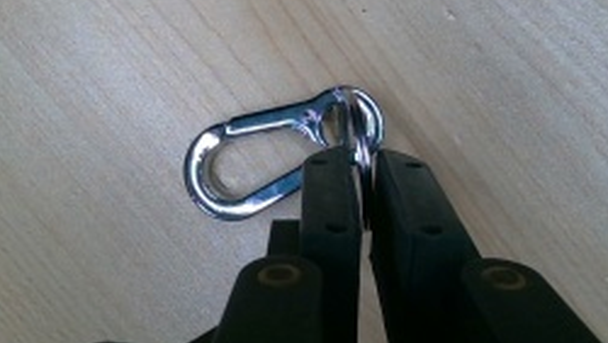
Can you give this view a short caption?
Gripper at a silver carabiner

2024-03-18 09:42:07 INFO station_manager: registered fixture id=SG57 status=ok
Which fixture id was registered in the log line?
The registered fixture id is SG57.

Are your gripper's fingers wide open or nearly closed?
Nearly closed

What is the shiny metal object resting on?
It is resting on a pale, wood-grained surface.

When you look at this photo, can you tell me which of the two, the point at (x=460, y=239) or the point at (x=134, y=57), is positioned farther away from the camera that took it?
The point at (x=134, y=57).

Does the silver carabiner clip near (x=259, y=152) lie beyond 66 millimetres of the camera? Yes or no?
Yes.

